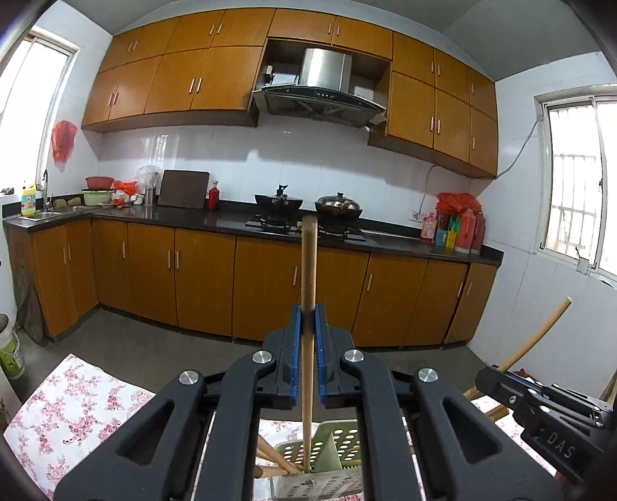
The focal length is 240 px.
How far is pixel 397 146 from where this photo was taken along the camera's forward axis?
154.5 centimetres

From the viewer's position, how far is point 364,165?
1.73 metres

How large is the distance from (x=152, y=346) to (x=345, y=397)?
1.54 metres

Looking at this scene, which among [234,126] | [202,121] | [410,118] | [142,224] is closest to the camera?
[142,224]

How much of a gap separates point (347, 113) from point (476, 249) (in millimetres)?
1449

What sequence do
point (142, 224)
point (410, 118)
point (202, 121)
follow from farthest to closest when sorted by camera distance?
point (202, 121) > point (410, 118) > point (142, 224)

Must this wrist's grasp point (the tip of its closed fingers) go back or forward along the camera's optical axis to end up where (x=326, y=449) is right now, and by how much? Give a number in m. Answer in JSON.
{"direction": "forward", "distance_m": 0.068}

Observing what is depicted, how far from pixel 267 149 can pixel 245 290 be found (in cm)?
103.7

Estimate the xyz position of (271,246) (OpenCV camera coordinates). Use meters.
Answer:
(-0.191, -0.023, 1.252)

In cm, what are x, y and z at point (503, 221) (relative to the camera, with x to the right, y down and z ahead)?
(154.8, -22.6, 139.7)

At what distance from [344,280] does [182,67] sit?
5.911 feet

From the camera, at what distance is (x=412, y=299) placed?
139.7 centimetres

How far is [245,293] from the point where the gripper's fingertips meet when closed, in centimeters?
124.4

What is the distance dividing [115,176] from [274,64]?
5.578 ft

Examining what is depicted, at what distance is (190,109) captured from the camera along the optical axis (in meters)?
1.20

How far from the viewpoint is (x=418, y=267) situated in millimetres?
1348

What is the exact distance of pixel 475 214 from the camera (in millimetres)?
1559

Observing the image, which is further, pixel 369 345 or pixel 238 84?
pixel 369 345

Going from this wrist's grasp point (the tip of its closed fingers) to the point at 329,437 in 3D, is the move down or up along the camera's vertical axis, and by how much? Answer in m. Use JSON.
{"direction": "down", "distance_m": 0.170}

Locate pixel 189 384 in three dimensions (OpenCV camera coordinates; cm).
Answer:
(-3.7, 4.2, 5.9)

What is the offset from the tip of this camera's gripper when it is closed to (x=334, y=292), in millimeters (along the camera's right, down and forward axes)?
(153, 207, 1212)

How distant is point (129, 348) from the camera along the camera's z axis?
1.04 meters

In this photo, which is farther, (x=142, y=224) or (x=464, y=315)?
(x=464, y=315)

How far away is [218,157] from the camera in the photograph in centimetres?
163.0

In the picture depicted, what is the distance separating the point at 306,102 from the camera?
4.241 ft

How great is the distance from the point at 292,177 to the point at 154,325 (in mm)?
1471

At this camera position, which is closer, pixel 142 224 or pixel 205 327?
pixel 142 224
